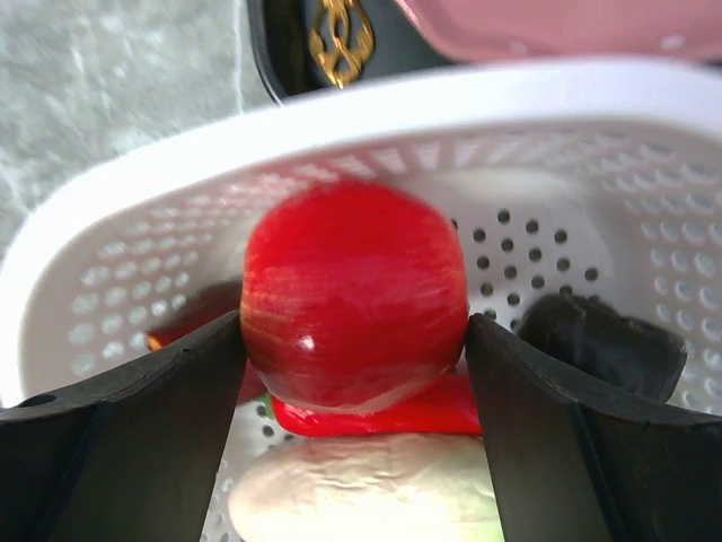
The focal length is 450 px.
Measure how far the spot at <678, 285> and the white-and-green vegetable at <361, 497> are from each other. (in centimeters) 13.6
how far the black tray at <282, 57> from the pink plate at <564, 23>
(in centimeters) 10.0
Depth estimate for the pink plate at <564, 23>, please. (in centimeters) 14.9
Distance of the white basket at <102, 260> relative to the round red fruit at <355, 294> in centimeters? 8.9
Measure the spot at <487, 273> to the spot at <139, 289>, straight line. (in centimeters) 13.9
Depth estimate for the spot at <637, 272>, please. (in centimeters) 16.9
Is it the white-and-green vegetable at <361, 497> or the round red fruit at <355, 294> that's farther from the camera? white-and-green vegetable
